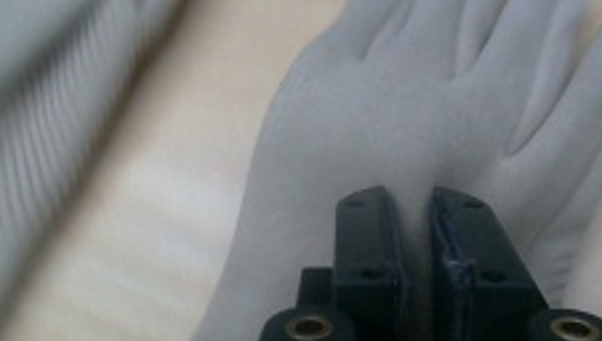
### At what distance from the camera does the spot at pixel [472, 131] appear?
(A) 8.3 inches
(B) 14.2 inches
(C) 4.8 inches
(C)

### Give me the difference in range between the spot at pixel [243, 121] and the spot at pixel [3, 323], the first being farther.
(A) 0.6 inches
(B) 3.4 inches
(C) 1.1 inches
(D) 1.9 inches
(C)

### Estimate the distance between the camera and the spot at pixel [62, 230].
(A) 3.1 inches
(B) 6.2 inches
(B)

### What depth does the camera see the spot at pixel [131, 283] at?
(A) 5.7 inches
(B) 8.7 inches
(A)

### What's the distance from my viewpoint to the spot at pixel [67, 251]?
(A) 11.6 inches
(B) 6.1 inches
(B)

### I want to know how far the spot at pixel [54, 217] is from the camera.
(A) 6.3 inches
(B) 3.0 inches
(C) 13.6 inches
(A)

